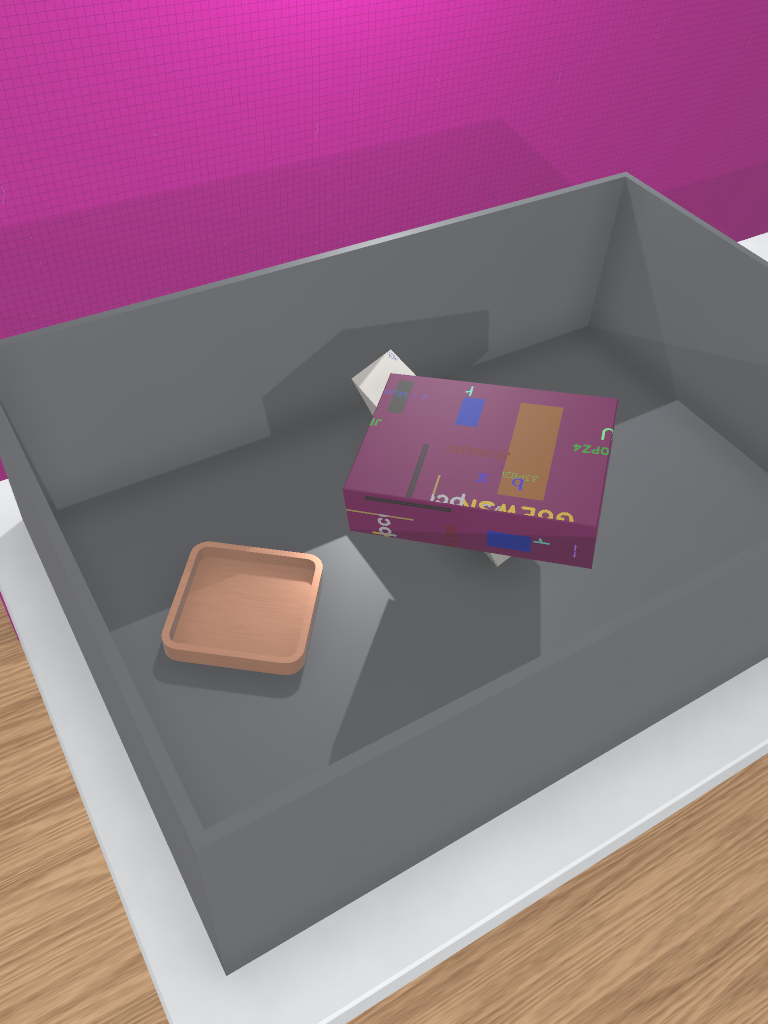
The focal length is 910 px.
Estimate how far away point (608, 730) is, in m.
0.589
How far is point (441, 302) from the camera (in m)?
0.820
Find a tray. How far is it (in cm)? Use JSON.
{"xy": [244, 608], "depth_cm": 68.1}
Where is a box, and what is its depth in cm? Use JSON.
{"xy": [484, 468], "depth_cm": 59.7}
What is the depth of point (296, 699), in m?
0.633
